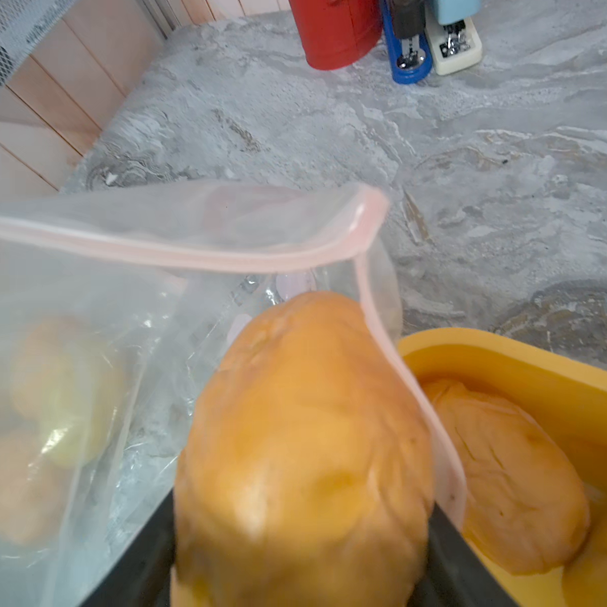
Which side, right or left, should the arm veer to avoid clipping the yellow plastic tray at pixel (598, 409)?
left
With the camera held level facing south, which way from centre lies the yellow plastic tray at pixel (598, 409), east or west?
west
